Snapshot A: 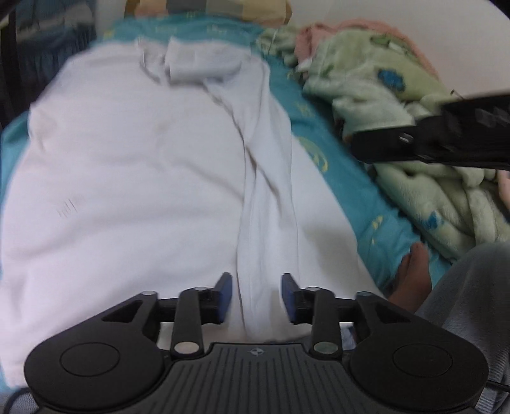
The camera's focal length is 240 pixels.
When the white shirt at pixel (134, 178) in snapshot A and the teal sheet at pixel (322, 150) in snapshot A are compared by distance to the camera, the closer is the white shirt.
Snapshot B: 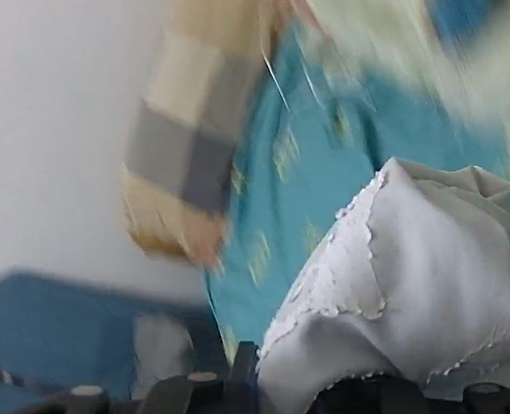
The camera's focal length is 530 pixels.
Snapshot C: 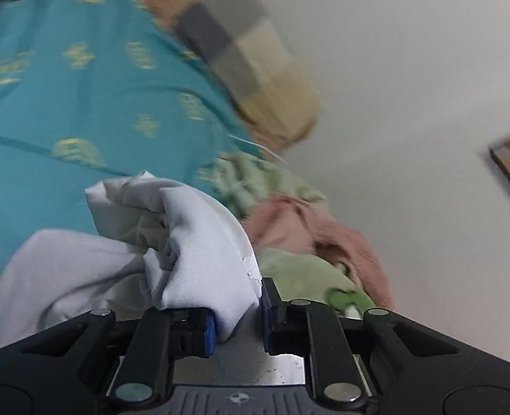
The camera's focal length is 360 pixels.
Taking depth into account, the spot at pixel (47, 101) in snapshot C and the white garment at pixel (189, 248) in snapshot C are 45.1 centimeters apart.
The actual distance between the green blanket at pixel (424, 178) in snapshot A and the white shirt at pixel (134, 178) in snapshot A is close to 43.7 centimeters.
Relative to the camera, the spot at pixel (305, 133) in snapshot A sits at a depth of 41.1 centimeters.
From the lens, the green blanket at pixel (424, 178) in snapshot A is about 33.6 centimeters away.
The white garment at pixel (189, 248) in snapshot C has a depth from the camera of 12.0 centimeters.
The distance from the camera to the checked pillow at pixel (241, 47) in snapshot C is 98.1 centimeters.
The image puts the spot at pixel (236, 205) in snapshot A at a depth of 25.4 centimeters.
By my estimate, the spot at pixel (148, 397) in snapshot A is 4.0 centimeters from the camera.
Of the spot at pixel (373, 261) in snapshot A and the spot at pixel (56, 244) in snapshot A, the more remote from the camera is the spot at pixel (373, 261) in snapshot A.
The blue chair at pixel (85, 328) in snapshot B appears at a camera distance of 149.5 centimeters.
